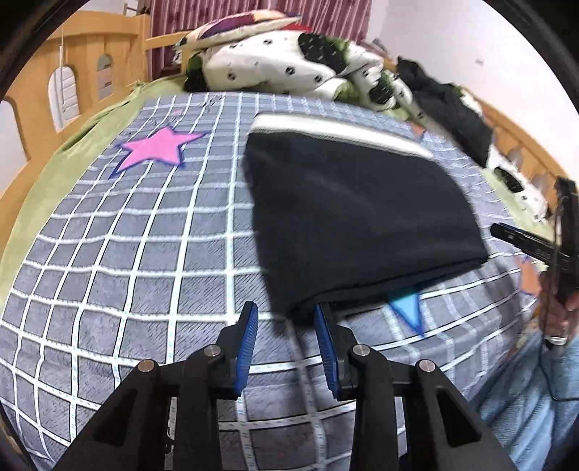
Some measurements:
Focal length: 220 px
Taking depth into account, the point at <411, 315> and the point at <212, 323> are 0.16 m apart.
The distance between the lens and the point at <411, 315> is 0.16 m.
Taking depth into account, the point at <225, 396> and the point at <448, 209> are 0.31 m apart.
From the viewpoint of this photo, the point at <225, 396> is 0.06 m away.
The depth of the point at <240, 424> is 0.10 m.
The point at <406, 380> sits 0.06 m from the camera.
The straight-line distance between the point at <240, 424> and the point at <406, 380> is 0.09 m.
